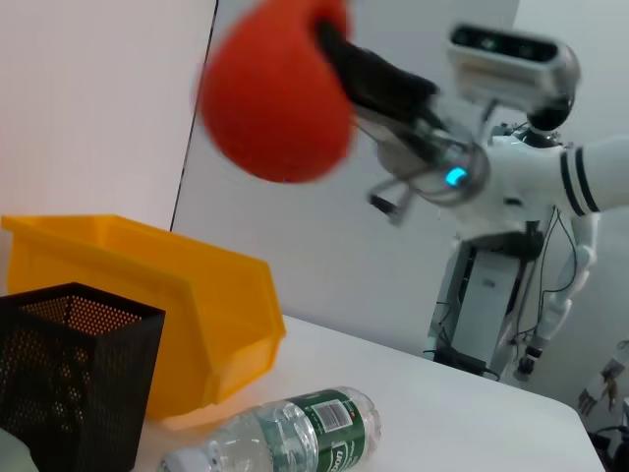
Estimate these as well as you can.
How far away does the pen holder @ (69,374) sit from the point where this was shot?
0.325 m
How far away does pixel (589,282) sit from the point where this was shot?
2.548 m
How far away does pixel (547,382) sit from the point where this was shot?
2.620 m
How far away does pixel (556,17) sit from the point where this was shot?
2.503 m
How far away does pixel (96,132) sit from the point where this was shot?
0.682 m
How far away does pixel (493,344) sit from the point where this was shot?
2.505 m
